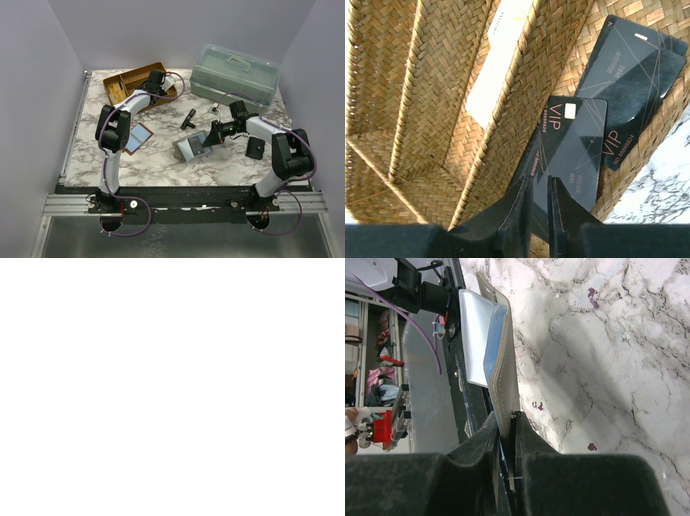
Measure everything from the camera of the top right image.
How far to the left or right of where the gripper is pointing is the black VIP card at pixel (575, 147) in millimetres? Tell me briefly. 25 mm right, approximately.
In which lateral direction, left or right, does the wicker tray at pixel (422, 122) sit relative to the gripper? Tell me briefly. For the wicker tray at pixel (422, 122), it's left.
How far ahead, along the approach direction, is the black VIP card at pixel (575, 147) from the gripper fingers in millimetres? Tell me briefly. 44 mm or so.
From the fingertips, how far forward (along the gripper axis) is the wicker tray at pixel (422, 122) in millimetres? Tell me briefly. 80 mm ahead.
